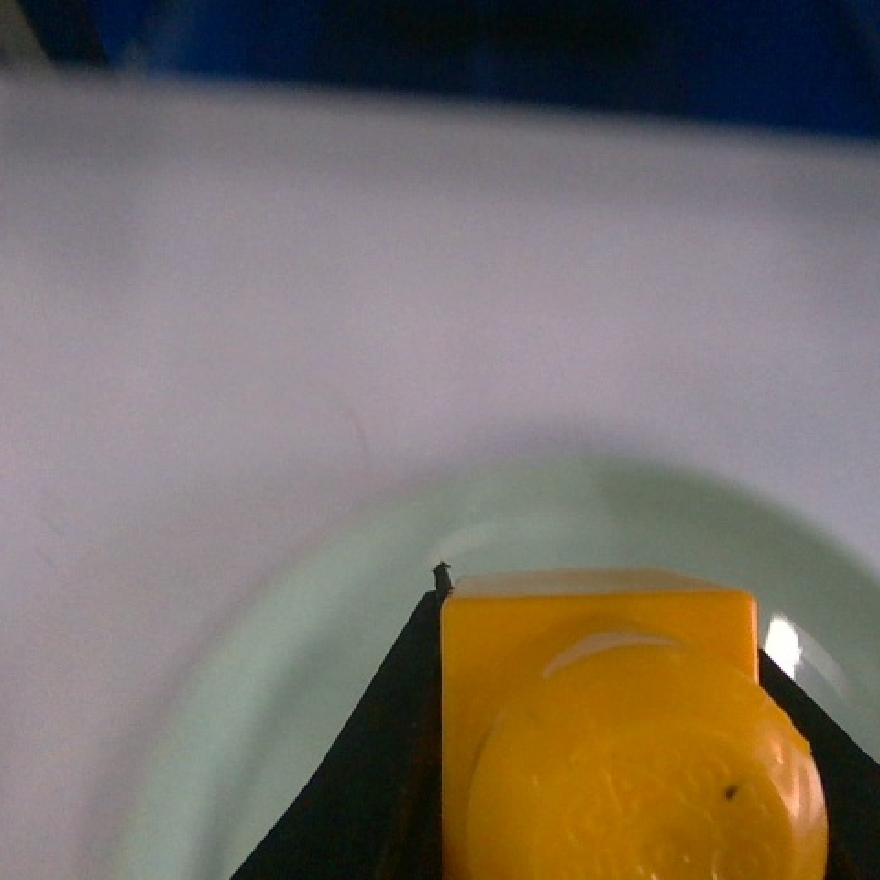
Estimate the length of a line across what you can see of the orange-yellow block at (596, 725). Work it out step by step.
True size ≈ 3.0 cm
Edge pixels: (444, 725), (791, 725)
Size in the image = 791 − 444 = 347 px
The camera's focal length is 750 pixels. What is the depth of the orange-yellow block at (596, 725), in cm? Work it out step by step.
Depth = focal length × true size ÷ size in the image = 750 × 3.0 ÷ 347 = 6.5 cm
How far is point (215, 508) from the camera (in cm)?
17.8
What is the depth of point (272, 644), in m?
0.16
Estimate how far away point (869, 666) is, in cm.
16.9
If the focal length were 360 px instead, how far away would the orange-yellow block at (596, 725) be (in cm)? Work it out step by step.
Depth = focal length × true size ÷ size in the image = 360 × 3.0 ÷ 347 = 3.1 cm
